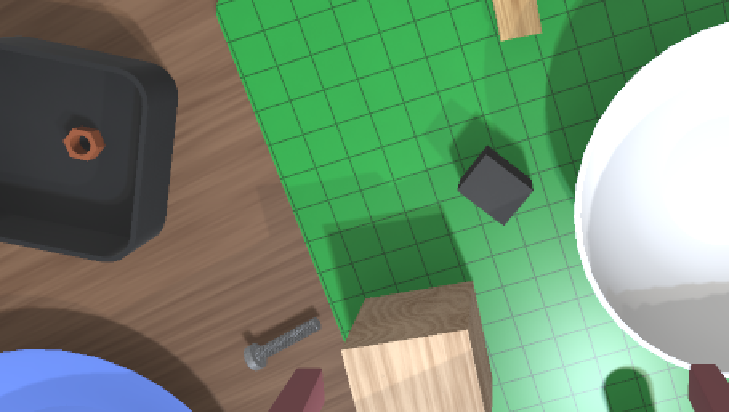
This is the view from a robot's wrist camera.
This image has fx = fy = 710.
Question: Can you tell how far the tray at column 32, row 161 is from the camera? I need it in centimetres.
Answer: 43.3 centimetres

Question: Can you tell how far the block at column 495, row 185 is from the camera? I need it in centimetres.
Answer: 36.2 centimetres

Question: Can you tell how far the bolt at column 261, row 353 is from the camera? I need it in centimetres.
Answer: 43.2 centimetres

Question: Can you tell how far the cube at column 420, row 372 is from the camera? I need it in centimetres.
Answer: 35.5 centimetres

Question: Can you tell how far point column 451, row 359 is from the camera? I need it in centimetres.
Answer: 35.1 centimetres

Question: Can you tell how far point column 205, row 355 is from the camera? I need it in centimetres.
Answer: 45.2 centimetres

